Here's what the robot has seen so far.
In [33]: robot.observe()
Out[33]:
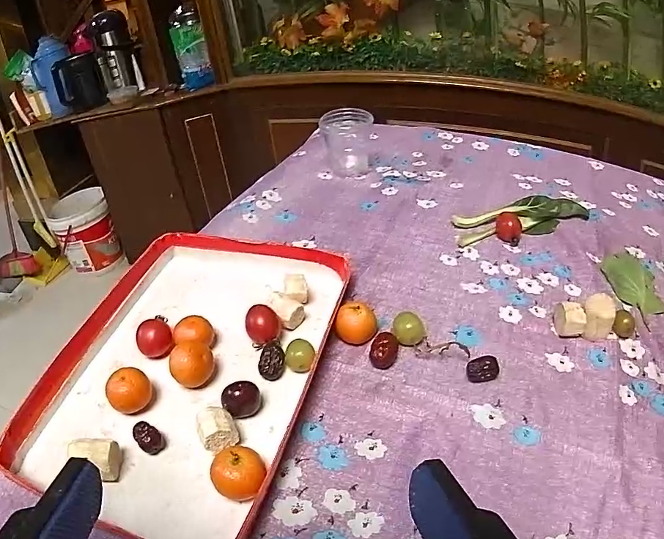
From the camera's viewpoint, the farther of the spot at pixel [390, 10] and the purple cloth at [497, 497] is the spot at pixel [390, 10].
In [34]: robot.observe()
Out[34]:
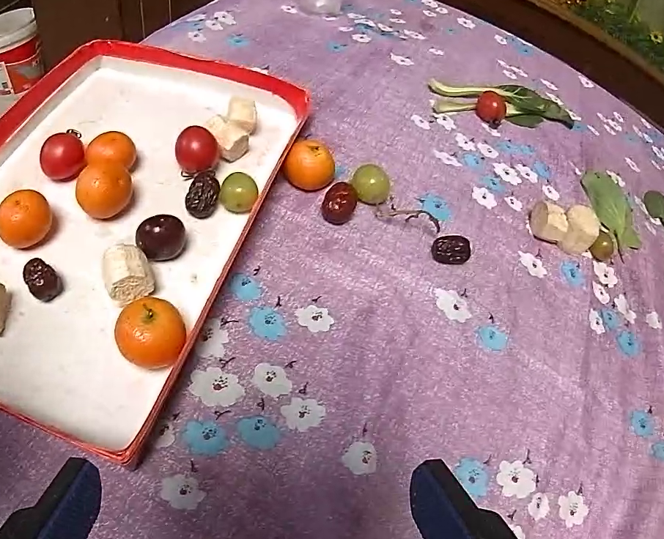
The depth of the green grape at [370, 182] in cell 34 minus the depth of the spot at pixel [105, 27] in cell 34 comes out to -98.3 centimeters.
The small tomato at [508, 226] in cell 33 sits 48.1 centimeters from the camera.
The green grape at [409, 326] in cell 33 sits 36.1 centimeters from the camera.
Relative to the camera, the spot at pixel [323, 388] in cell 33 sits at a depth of 33.7 centimeters.
